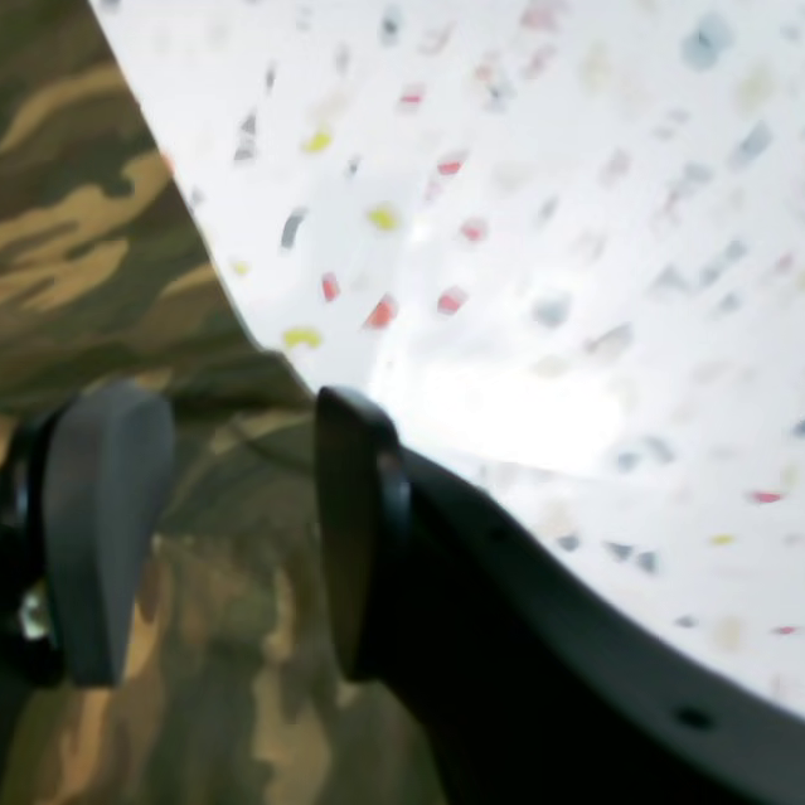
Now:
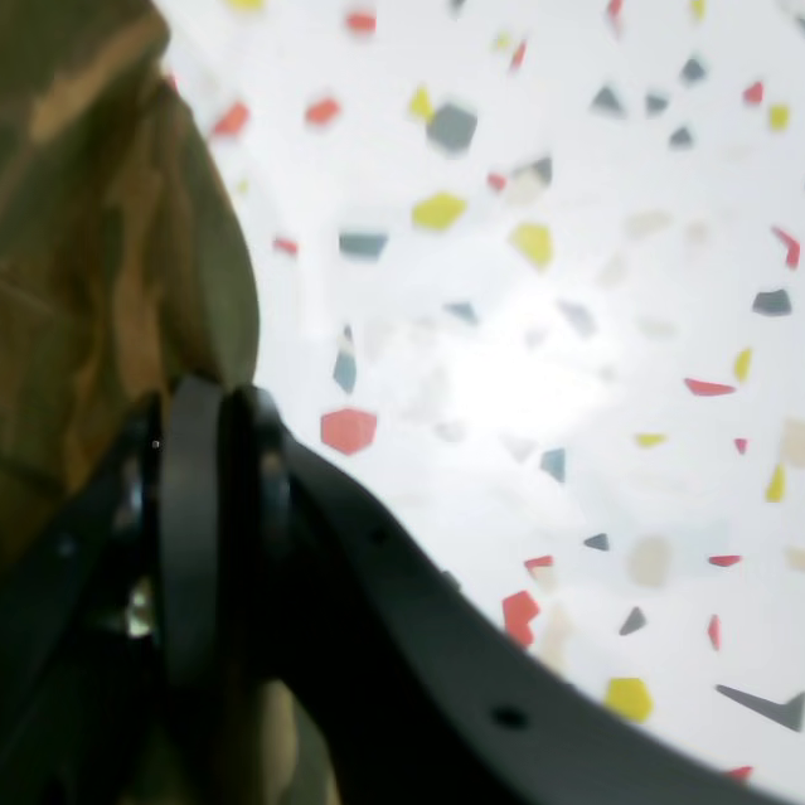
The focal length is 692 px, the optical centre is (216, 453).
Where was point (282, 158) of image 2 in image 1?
[430, 339]
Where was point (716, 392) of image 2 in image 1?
[769, 500]
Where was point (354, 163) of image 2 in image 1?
[485, 340]
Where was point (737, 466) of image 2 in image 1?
[791, 557]
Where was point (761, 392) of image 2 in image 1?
[804, 498]
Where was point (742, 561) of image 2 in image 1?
[797, 630]
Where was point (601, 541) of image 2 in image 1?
[686, 620]
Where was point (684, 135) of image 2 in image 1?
[737, 299]
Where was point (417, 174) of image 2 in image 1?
[533, 345]
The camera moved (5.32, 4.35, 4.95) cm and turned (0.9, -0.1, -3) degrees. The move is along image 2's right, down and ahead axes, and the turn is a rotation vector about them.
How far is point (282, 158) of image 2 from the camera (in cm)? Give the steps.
Match in image 1: (430, 339)
Lens distortion: small
Corrected for the turn = (430, 339) rotated by (-0.9, 0.1, 3) degrees = (436, 361)
Parallax in y = 361 − 158 = 203 px
Pixels from centre = 361 − 453 = -92 px
Depth = (focal length × move down − pixels from centre × move ahead) / parallax = (692 × 4.35 − (-92) × 4.95) / 203 = (3010.2 − (-455.4)) / 203 = 3465.6 / 203 = 17.1 cm
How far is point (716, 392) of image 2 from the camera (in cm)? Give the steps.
Match in image 1: (769, 500)
Lens distortion: small
Corrected for the turn = (769, 500) rotated by (-0.9, 0.1, 3) degrees = (768, 540)
Parallax in y = 540 − 392 = 148 px
Pixels from centre = 540 − 453 = 87 px
Depth = (focal length × move down − pixels from centre × move ahead) / parallax = (692 × 4.35 − 87 × 4.95) / 148 = (3010.2 − 430.65) / 148 = 2579.55 / 148 = 17.4 cm
